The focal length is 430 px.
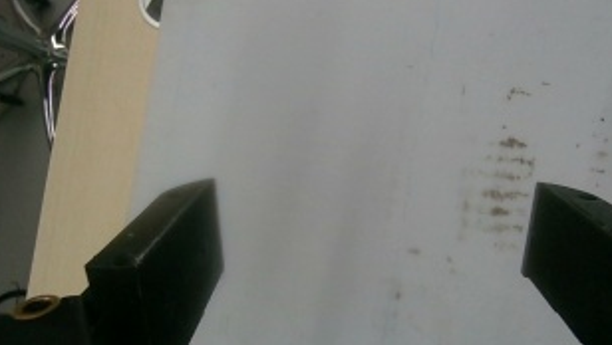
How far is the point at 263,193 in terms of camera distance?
309mm

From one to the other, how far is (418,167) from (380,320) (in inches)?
4.17

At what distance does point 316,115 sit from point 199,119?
88mm

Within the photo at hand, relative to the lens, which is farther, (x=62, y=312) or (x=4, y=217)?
(x=4, y=217)

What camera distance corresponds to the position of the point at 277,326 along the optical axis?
11.79 inches

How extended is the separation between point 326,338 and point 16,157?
3.864 ft

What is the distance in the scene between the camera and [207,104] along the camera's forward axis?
12.77 inches

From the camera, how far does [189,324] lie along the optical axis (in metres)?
0.088

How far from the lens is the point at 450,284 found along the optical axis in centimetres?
27.5

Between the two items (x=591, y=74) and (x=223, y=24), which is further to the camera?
(x=223, y=24)

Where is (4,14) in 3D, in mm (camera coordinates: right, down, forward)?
(-799, -419, 1209)

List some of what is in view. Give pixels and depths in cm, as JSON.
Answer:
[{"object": "sheet", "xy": [326, 82], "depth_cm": 30.5}, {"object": "brown stains", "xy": [505, 179], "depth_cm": 27.2}]

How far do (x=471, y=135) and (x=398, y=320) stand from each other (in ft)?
0.433

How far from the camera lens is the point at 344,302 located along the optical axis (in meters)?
0.290

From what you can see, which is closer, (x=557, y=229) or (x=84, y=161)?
(x=557, y=229)

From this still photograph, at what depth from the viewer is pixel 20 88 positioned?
3.874 ft

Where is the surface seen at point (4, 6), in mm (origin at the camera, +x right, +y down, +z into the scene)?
(-802, -442, 1214)

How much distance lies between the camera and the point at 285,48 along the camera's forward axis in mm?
314
